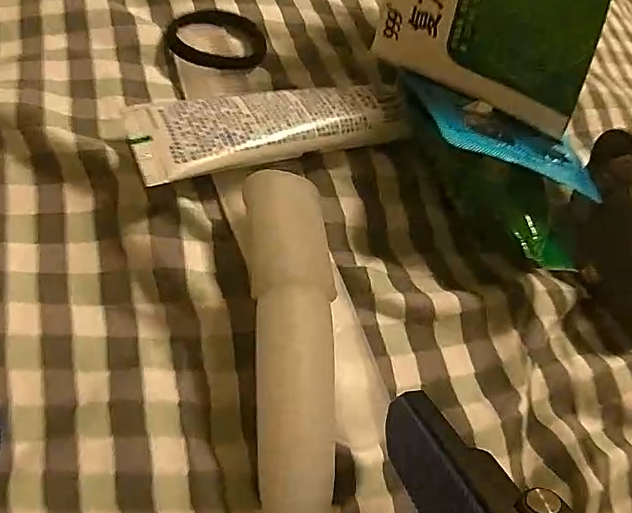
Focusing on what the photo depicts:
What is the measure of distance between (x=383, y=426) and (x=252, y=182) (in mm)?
72

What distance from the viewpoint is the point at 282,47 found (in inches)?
7.33

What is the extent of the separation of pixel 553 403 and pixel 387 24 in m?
0.13

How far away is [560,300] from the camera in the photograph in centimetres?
16.0

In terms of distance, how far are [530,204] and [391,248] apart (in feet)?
0.16

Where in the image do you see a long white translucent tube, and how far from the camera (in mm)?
(291, 392), 116 mm

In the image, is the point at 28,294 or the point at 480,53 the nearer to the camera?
the point at 28,294

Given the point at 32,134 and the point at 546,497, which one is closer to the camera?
the point at 546,497

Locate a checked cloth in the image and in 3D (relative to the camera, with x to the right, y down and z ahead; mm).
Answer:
(61, 149), at (-73, -32, 134)

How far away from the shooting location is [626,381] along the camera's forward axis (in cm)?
15.3

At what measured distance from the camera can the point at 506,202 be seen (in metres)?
0.15

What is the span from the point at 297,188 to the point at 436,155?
56 mm

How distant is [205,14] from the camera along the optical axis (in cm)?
17.8

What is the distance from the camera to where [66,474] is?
10.2cm

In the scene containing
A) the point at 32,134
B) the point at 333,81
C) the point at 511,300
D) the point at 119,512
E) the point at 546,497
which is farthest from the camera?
the point at 333,81

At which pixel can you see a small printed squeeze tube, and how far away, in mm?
(262, 132), 145 mm

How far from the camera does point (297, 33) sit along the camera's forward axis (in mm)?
192

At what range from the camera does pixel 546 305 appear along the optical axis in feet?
0.52

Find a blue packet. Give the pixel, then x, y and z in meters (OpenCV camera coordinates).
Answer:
(496, 136), at (0.057, -0.035, 0.149)

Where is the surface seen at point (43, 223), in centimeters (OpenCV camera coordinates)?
(-7.5, -0.9, 12.8)

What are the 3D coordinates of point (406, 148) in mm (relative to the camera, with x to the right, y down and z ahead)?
(33, -38, 180)
